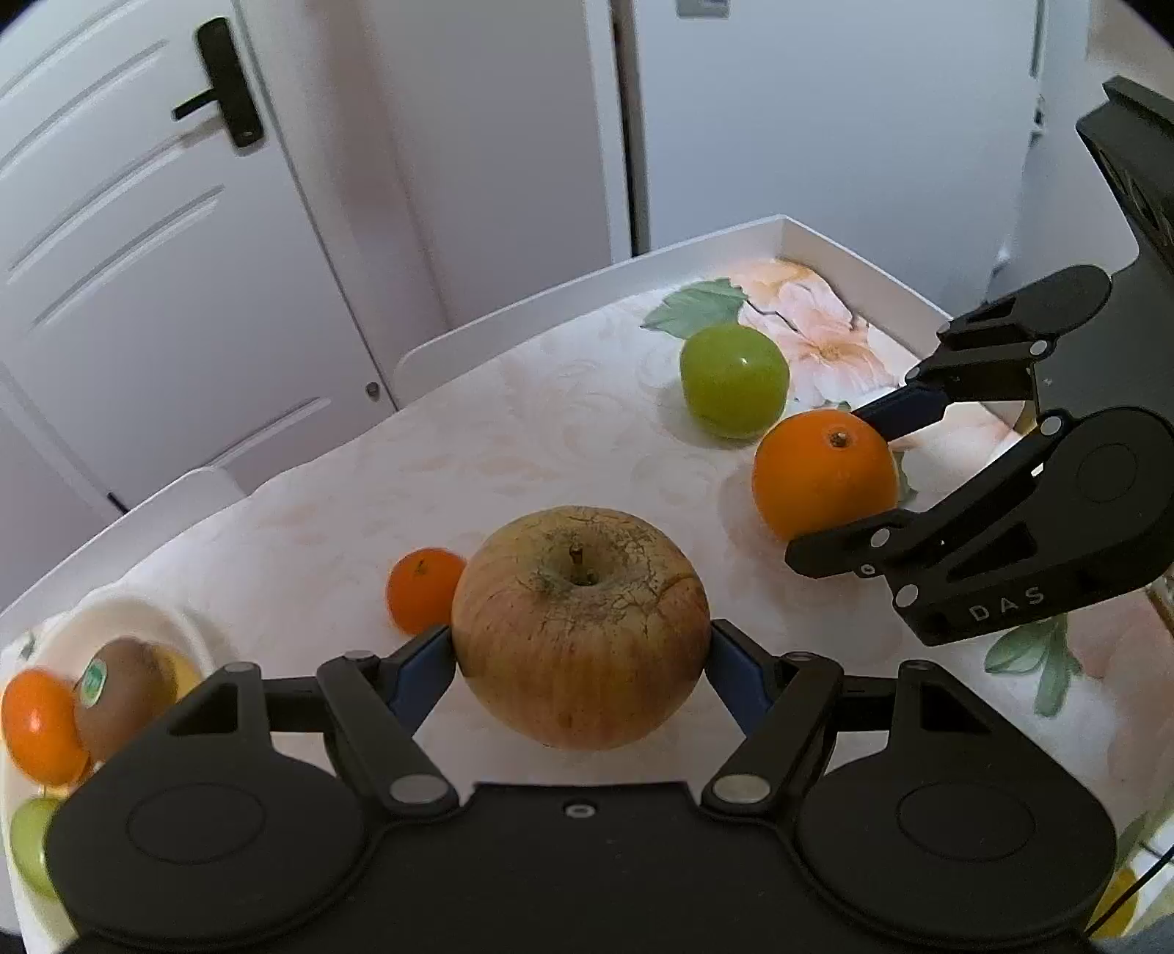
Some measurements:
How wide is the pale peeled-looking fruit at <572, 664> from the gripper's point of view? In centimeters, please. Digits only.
6.4
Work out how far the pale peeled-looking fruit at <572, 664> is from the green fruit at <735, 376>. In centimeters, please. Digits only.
15.2
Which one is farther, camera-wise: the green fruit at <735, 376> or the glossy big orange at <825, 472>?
green fruit
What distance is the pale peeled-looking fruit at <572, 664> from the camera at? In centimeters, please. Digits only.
11.9
